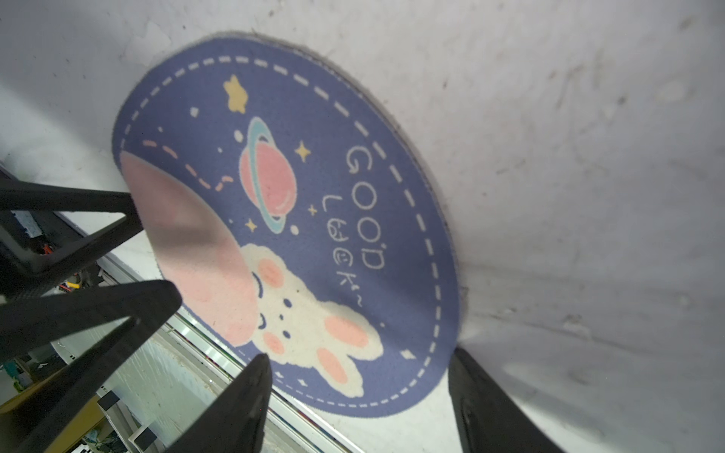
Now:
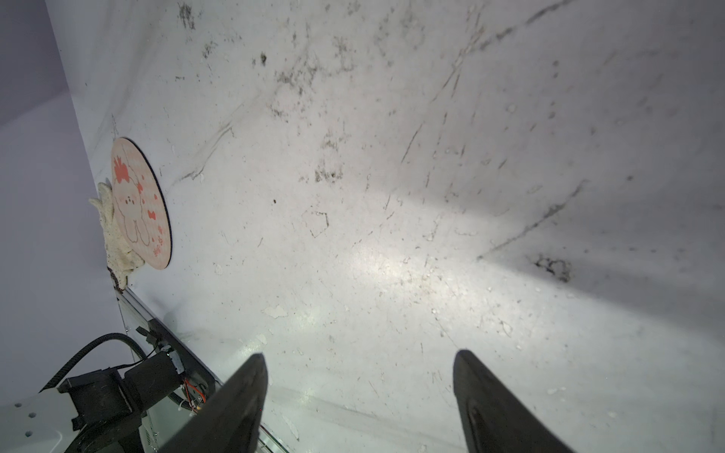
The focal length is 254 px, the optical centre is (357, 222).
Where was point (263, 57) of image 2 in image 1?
out of view
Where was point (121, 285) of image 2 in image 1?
out of view
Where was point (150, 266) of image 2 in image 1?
out of view
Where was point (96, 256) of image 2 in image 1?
out of view
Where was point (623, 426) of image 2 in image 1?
out of view
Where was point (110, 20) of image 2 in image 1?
out of view
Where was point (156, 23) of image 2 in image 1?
out of view
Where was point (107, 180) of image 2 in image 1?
out of view
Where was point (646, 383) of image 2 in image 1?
out of view
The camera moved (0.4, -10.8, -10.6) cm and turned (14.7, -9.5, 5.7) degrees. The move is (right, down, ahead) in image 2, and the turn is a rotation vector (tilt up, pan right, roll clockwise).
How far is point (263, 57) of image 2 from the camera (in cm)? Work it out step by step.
Same point in image 1: out of view, so can't triangulate
Estimated depth ~ 17.4 cm
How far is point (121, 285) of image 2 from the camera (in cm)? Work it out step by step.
Same point in image 1: out of view, so can't triangulate
Estimated depth ~ 50.5 cm
